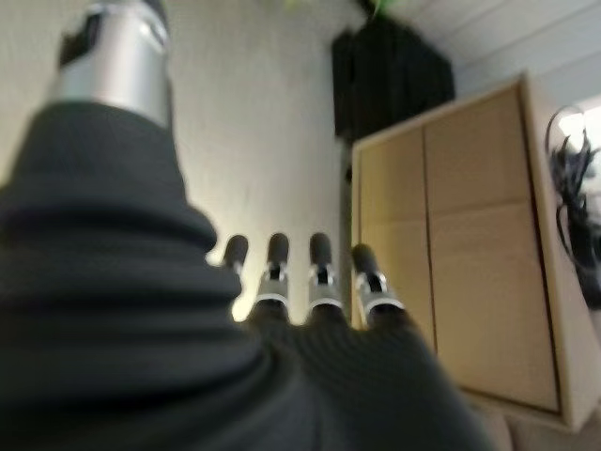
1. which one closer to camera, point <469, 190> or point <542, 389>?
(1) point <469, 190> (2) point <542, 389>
(2) point <542, 389>
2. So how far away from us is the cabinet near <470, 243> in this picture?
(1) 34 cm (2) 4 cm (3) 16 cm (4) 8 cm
(1) 34 cm
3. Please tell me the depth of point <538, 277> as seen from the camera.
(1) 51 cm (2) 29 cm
(2) 29 cm
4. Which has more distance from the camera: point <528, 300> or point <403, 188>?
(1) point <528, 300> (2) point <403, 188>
(2) point <403, 188>
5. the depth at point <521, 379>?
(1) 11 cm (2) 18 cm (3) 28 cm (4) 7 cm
(3) 28 cm
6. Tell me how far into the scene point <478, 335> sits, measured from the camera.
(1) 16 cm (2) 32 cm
(2) 32 cm
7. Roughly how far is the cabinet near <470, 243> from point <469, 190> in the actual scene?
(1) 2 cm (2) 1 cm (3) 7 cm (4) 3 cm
(3) 7 cm
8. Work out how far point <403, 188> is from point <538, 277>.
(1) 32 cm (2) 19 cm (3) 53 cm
(2) 19 cm
